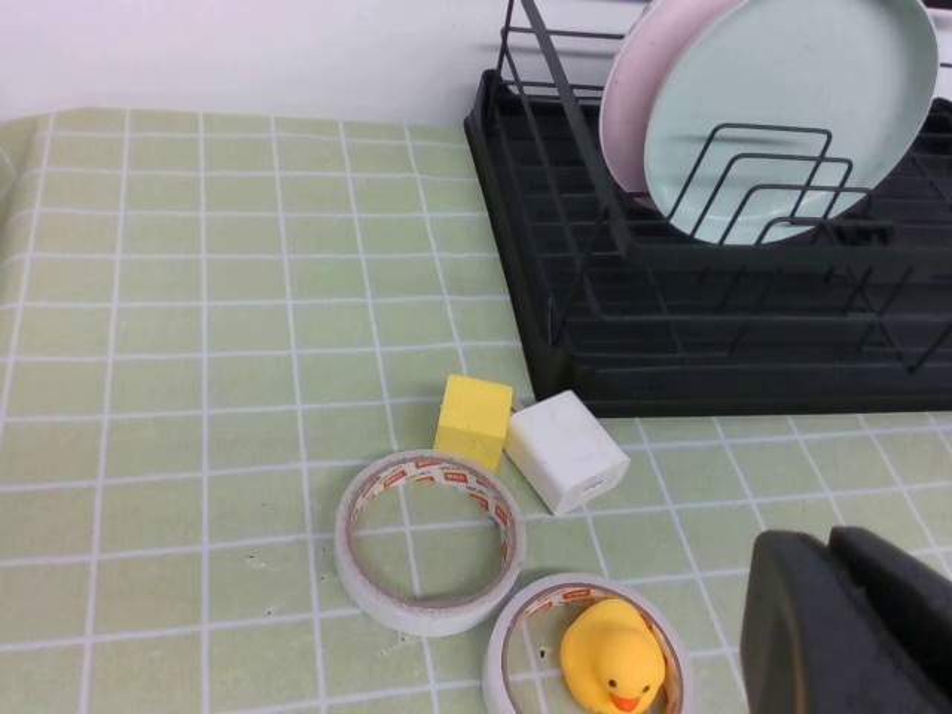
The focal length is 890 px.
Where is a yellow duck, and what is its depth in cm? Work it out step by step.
Pixel: (613, 661)
Edges: (560, 655), (664, 655)
Size in the image = 664 - 560 = 104 px
Actual size ≈ 4.7 cm
Depth = focal length * actual size / size in the image = 890 * 4.7 / 104 = 40.2 cm
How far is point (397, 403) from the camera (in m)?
0.513
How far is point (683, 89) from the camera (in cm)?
58.5
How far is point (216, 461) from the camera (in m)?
0.468
